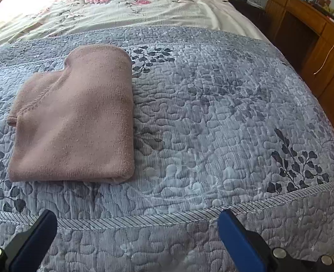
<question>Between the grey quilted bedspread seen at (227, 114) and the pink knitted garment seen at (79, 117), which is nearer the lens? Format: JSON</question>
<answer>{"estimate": "pink knitted garment"}</answer>
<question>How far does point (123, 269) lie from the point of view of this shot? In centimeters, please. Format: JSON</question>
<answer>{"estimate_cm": 21.6}</answer>
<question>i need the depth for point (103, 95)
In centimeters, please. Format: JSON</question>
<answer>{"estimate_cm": 29.7}</answer>
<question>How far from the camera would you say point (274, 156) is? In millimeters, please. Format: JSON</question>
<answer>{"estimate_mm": 344}</answer>
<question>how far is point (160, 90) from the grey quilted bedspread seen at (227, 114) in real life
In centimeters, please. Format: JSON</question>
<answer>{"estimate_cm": 14.4}</answer>
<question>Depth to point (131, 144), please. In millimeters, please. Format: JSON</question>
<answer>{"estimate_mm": 287}</answer>
